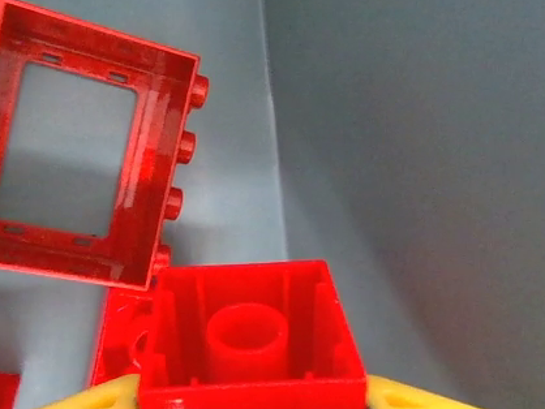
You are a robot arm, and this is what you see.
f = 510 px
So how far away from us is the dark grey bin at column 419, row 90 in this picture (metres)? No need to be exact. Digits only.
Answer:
0.11
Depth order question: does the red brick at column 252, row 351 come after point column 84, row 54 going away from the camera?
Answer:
Nope.
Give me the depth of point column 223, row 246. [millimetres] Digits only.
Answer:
176
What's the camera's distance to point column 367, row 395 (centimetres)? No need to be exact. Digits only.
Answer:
7
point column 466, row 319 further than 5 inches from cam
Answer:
Nope.
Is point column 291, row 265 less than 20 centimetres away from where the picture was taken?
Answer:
Yep.
